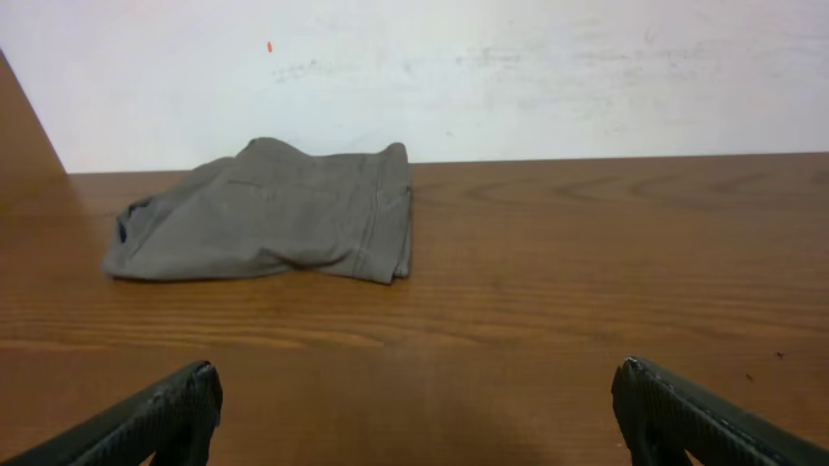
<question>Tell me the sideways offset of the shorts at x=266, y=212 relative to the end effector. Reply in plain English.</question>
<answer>My estimate is 0.158 m left.</answer>
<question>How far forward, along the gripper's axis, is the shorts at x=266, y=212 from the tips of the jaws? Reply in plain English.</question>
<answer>Still 0.333 m.</answer>
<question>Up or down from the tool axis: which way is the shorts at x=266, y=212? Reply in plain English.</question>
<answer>It's down.</answer>
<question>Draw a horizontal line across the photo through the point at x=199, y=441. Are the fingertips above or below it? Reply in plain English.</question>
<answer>The fingertips appear above the point at x=199, y=441 in the photo.</answer>
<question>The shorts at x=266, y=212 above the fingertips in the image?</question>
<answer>Yes.</answer>
